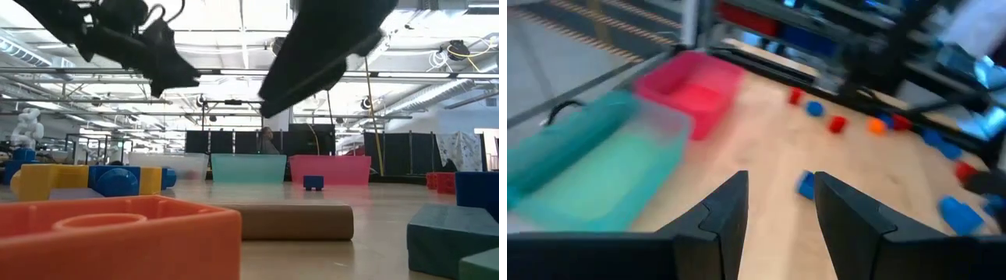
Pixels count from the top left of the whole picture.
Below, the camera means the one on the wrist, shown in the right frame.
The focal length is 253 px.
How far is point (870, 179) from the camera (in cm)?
44.7
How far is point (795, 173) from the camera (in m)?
0.412
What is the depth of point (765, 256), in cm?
29.5
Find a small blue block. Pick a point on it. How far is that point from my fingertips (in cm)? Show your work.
Where the fingertips would meet: pixel (782, 187), depth ≈ 11.0 cm
Small blue block: pixel (807, 185), depth ≈ 36.8 cm
Ahead = object depth - fingertip depth = 36.8 - 11.0 = 25.8 cm
Right of the fingertips ≈ 6.1 cm
Down from the fingertips ≈ 4.4 cm
Total distance = √(ahead² + right² + down²) = √(25.8² + 6.1² + 4.4²) = 26.9 cm
